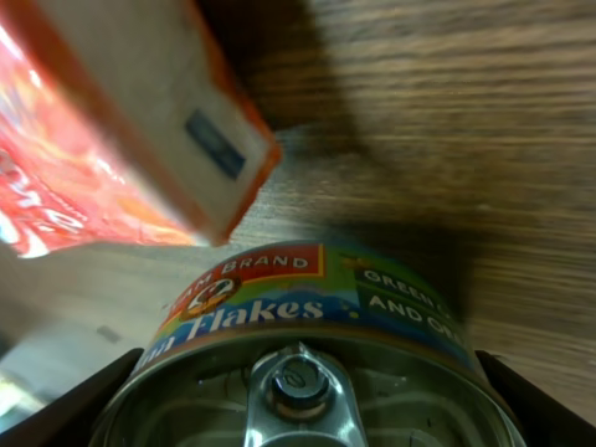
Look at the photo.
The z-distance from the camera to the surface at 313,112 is 7.4 cm.
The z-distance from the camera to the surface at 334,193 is 8.5 cm.
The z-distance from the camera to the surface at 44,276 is 20.2 cm.
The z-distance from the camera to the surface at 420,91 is 6.3 cm.
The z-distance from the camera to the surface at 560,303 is 7.9 cm.
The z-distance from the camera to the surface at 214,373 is 6.8 cm.
